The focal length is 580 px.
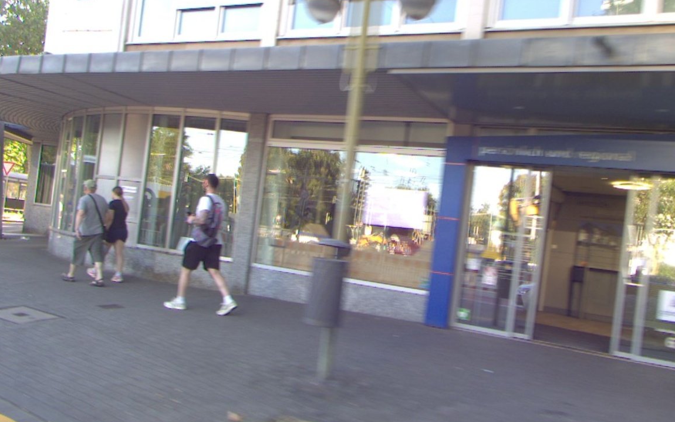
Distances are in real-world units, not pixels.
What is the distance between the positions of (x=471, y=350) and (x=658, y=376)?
2209 mm

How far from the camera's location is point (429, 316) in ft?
27.2

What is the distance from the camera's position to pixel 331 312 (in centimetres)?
514

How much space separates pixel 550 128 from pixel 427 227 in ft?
7.88

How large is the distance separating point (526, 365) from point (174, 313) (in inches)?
187

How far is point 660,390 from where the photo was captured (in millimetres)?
5954

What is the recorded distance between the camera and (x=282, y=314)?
8.60 meters

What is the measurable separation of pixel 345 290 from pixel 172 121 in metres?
7.37

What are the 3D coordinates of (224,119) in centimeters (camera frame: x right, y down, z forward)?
(-196, -153, 1046)

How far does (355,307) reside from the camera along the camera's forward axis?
9.06m

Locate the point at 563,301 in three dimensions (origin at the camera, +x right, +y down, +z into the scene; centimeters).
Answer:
(509, 196, 1259)

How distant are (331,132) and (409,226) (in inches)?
91.8

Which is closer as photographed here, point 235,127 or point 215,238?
point 215,238

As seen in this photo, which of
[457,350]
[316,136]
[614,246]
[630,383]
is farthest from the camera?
[614,246]

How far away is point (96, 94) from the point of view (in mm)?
10578

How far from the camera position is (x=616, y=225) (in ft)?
40.0

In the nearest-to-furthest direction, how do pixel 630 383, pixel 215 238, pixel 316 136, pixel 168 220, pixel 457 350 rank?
pixel 630 383 < pixel 457 350 < pixel 215 238 < pixel 316 136 < pixel 168 220

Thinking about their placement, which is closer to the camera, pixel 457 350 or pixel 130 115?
pixel 457 350

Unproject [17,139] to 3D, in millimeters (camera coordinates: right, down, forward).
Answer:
(-9741, -2075, 18833)

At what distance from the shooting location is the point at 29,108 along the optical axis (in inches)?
523

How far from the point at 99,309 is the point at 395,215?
14.6 feet

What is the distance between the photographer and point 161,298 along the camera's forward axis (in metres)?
9.15

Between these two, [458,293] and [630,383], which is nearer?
[630,383]
